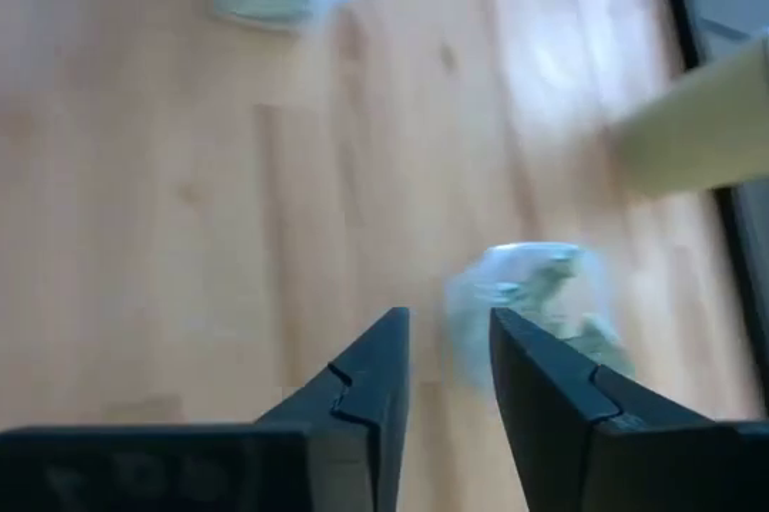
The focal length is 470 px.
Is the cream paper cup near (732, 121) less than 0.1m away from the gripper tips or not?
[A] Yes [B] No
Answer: B
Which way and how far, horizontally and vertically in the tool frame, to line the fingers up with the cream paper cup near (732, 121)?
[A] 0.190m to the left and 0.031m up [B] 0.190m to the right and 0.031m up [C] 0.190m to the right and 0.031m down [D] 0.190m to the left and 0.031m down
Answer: B
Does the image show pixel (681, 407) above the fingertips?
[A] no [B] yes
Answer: A
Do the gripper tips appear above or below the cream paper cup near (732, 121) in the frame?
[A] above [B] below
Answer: B
